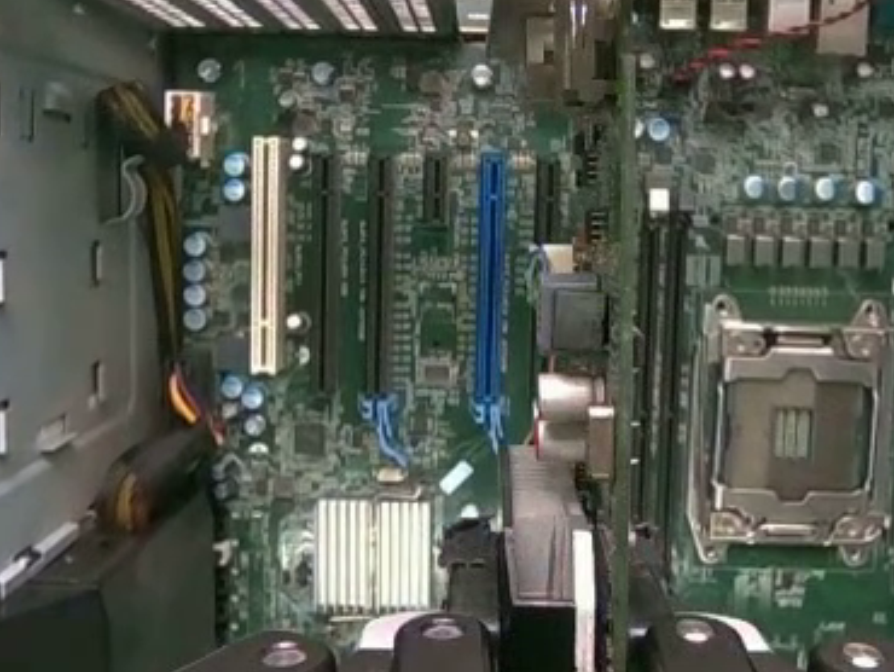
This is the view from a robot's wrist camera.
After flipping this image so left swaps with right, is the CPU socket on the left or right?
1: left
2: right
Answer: 1: left
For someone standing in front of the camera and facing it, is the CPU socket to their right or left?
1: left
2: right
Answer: 1: left
